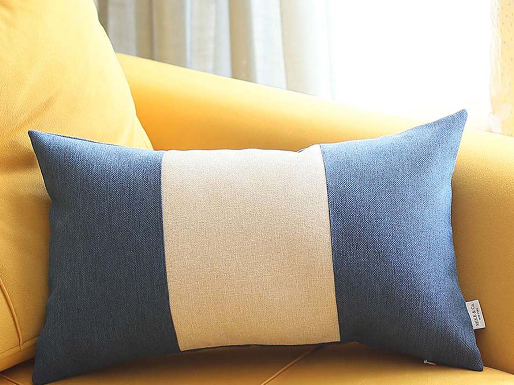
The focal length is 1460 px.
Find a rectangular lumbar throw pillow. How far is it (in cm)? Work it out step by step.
Location: (251, 249)
Endpoints: (52, 256), (451, 241)
Size in pixels = sqrt((451 - 52)^2 + (256 - 241)^2) = 399 px
True size: about 45.8 cm
Distance from the camera = focal length * true size / size in pixels = 1460 * 45.8 / 399 = 167.6 cm
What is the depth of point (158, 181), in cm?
168.8
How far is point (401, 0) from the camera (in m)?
2.672
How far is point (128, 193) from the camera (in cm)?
168.7
